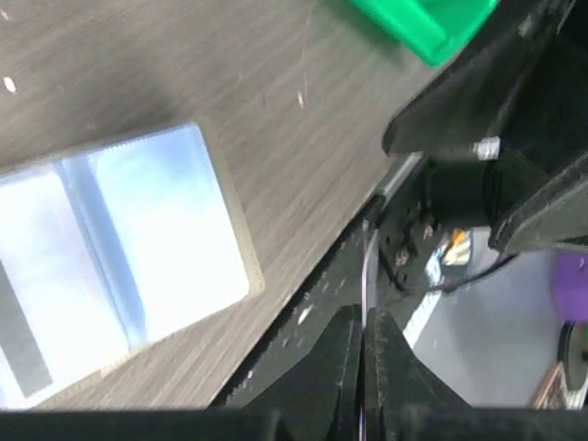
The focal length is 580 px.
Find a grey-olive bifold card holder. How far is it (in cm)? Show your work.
Position in the image: (50, 263)
Opposite edges: (28, 164), (85, 381)
Span in the image = √((85 − 28)² + (381 − 164)²) = 224 px
Actual span ≈ 9.9 cm
Distance = focal length × actual span / span in the image = 580 × 9.9 / 224 = 25.6 cm
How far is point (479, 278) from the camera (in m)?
0.592
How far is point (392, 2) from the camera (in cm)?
41.6
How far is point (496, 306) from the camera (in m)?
0.651
